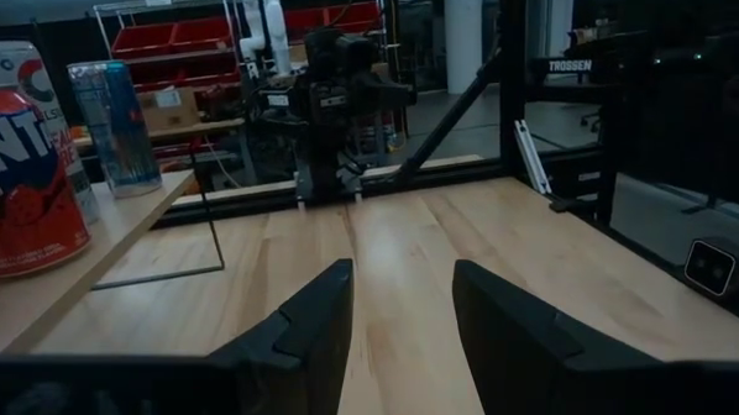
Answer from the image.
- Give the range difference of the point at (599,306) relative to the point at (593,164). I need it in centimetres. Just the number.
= -40.4
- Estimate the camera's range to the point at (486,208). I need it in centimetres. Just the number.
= 66.0
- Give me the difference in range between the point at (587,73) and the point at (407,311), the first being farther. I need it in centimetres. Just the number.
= 32.0
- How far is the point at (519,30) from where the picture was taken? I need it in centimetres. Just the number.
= 69.2
